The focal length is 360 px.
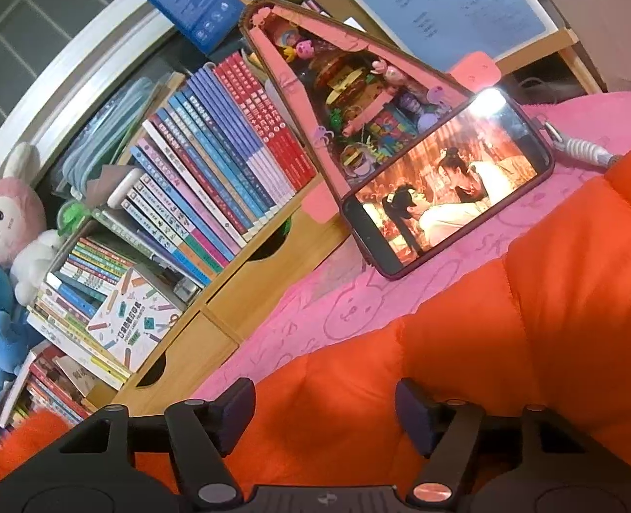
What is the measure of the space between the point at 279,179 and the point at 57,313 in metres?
0.41

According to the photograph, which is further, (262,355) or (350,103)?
(262,355)

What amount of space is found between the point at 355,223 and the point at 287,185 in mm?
223

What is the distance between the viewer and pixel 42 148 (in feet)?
1.77

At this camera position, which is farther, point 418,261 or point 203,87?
point 203,87

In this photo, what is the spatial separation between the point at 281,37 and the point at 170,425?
10.85 inches

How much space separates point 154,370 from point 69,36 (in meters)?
0.79

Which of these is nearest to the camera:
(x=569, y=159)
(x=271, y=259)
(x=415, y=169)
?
(x=569, y=159)

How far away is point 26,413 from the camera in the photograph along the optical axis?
442 mm

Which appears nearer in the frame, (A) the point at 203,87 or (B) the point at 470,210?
(B) the point at 470,210

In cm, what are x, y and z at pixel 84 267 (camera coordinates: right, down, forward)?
(-35.2, 0.7, 47.7)

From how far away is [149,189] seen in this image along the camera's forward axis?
0.44 meters

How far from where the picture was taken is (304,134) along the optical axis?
27.8 cm

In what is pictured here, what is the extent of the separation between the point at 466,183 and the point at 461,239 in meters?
0.04

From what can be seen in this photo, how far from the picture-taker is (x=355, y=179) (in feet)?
0.96

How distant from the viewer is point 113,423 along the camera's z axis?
0.234ft

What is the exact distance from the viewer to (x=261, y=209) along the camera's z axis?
0.49 m

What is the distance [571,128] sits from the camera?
21.9 cm

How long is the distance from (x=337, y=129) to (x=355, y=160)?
0.03m

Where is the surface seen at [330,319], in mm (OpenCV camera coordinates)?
(13, 54, 312)

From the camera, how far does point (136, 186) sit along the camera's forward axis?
433 millimetres

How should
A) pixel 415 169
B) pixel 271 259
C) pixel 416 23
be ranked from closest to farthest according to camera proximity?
pixel 415 169 < pixel 416 23 < pixel 271 259

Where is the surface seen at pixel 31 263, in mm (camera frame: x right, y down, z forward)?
(-481, -4, 481)
